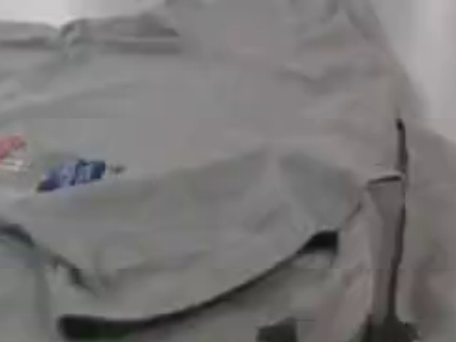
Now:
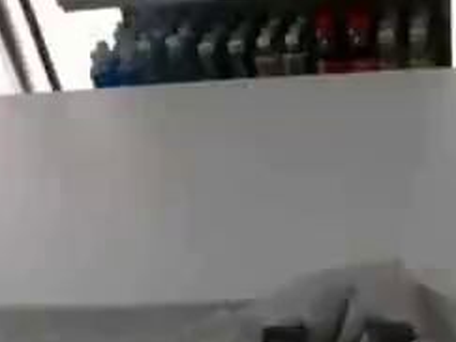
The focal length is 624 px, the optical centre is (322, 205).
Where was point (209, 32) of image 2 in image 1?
out of view
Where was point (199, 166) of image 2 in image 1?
[191, 16]
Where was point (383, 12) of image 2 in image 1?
out of view
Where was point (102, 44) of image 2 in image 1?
out of view
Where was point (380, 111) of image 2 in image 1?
out of view
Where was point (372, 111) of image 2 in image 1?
out of view
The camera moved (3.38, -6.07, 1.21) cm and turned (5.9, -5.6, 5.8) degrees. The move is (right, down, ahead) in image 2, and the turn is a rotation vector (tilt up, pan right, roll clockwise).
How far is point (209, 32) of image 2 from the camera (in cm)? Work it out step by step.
Same point in image 1: out of view, so can't triangulate
Estimated depth ≈ 154.7 cm
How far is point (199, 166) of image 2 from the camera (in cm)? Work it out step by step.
Same point in image 1: (191, 16)
Lens distortion: small
Corrected for the turn = (191, 16) rotated by (-5.9, 5.6, -5.8) degrees = (241, 97)
Shift in y = 97 − 166 = -69 px
Pixels from centre = 97 − 205 = -108 px
Depth = (focal length × move down − pixels from centre × move ahead) ÷ shift = (624 × (-6.07) − (-108) × 1.21) ÷ (-69) = (-3787.68 − (-130.68)) ÷ (-69) = -3657 ÷ (-69) = 53.0 cm
